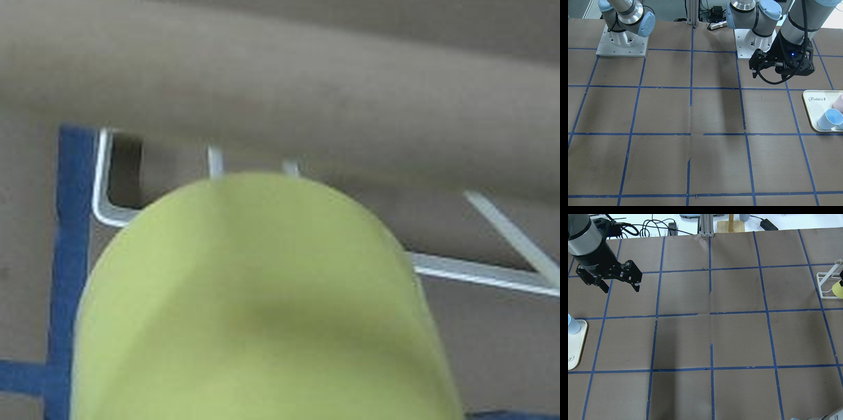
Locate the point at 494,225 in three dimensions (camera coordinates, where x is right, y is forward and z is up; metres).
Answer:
(0.059, 0.273, -0.004)

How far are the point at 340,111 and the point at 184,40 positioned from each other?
0.01 meters

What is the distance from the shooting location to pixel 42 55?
0.276ft

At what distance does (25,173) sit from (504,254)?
13.5 centimetres

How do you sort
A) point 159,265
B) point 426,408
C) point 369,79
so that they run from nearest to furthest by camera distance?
point 369,79 < point 426,408 < point 159,265

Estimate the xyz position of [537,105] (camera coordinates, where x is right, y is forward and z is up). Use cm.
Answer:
(2.3, 8.9, 1.0)

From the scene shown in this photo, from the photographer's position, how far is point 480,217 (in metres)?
0.27

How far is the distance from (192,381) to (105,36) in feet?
0.21

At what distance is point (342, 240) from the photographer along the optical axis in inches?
6.55

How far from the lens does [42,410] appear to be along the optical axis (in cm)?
28.5

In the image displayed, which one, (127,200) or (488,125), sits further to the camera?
(127,200)

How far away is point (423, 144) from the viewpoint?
0.09m

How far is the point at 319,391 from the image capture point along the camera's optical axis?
129 mm

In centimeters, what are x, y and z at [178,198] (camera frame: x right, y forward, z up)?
(-1.9, 17.7, 0.2)

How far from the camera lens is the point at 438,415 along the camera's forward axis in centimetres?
13.7

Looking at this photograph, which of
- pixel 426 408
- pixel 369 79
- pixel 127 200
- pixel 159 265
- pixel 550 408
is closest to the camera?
pixel 369 79

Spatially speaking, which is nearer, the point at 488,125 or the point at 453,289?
the point at 488,125

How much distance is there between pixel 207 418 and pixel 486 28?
0.17 m

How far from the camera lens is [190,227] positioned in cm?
16.7

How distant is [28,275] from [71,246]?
0.051 ft

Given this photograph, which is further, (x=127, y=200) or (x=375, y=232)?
(x=127, y=200)

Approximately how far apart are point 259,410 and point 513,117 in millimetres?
56

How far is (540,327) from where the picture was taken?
0.28 metres
